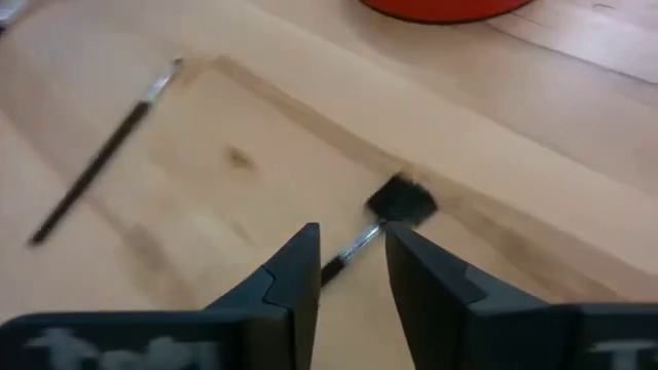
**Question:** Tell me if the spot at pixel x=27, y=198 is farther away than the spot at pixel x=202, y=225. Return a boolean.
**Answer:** true

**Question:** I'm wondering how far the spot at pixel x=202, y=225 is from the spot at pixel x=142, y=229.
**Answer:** 0.035 meters

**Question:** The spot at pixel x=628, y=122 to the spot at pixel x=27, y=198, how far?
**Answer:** 0.327 meters

